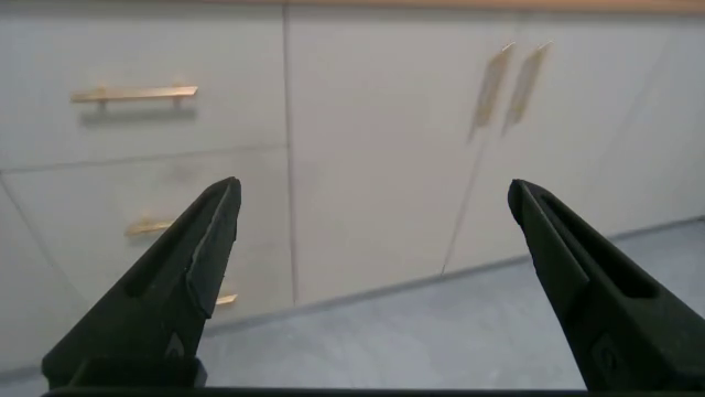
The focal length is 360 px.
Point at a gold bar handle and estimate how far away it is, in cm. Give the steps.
Pixel: (496, 70)
Edge pixels: (477, 127), (502, 49)
Span in the image = sqrt((502 - 477)^2 + (127 - 49)^2) = 82 px
Actual span: about 16.4 cm
Distance = focal length * actual span / span in the image = 360 * 16.4 / 82 = 72.0 cm
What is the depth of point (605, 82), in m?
0.84
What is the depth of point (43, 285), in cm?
65.7
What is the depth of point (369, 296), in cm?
102.4
